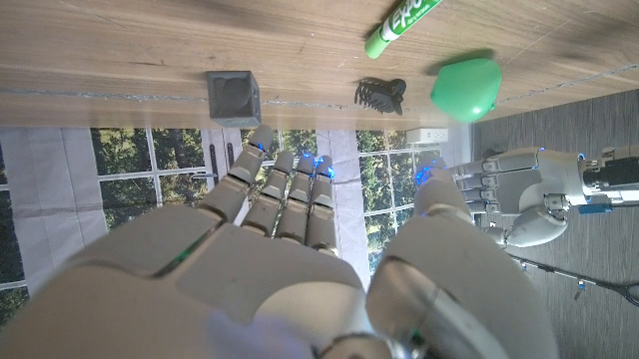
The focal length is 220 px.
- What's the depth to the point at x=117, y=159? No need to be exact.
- 54 cm
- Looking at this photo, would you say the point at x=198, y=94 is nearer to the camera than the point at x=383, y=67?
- No
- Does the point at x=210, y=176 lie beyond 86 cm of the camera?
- No
